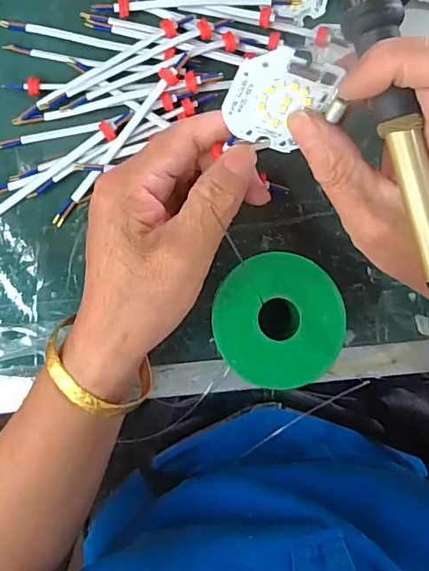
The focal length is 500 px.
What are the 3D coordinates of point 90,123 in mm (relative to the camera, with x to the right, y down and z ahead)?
(-83, -111, 326)

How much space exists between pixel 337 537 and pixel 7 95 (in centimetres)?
32.6

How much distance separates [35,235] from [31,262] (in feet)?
0.060

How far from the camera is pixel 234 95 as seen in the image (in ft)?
0.662

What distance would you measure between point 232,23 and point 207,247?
0.635 feet

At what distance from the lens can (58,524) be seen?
11.53 inches

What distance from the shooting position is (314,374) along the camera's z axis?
0.268 m

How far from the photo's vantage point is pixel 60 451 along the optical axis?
0.862ft

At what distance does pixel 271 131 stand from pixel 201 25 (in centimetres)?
15.1

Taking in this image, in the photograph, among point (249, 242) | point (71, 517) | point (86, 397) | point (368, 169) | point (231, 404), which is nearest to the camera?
point (368, 169)

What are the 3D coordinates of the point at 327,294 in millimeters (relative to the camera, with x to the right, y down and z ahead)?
(59, 2, 266)

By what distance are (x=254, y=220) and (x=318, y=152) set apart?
0.431 ft

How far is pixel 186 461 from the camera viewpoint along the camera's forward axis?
429 millimetres

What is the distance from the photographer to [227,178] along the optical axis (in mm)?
215

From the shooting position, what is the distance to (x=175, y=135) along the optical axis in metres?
0.216

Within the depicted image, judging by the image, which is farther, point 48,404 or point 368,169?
point 48,404

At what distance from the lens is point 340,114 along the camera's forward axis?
19.9 centimetres

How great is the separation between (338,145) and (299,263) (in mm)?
80

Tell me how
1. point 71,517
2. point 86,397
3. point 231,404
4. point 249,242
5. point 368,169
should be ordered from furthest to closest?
point 231,404 → point 249,242 → point 71,517 → point 86,397 → point 368,169

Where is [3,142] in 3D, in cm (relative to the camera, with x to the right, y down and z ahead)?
(-14.2, -9.8, 32.9)

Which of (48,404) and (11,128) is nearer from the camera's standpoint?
(48,404)

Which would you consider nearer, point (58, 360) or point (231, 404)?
point (58, 360)

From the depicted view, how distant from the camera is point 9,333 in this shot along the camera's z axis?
343 mm
